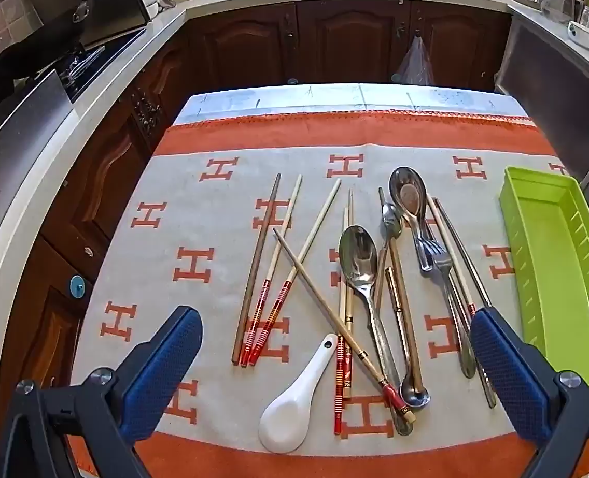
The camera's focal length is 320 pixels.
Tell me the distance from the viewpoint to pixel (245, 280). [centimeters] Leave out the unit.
32.8
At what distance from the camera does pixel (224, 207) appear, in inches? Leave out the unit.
15.3
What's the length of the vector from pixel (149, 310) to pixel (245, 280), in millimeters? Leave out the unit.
115
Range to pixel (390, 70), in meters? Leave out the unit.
0.955
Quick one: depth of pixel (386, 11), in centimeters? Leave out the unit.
77.9
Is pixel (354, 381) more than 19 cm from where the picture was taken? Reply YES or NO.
YES
